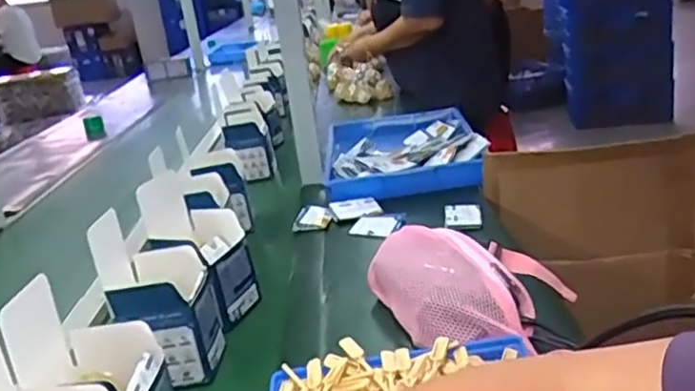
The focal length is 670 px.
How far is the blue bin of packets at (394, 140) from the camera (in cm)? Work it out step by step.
Opposite edges: (325, 169), (486, 147)
Physical size ≈ 30.4 cm
Size in pixels = √((486 - 325)² + (169 - 147)²) = 162 px
Distance = focal length × physical size / size in pixels = 670 × 30.4 / 162 = 125.7 cm
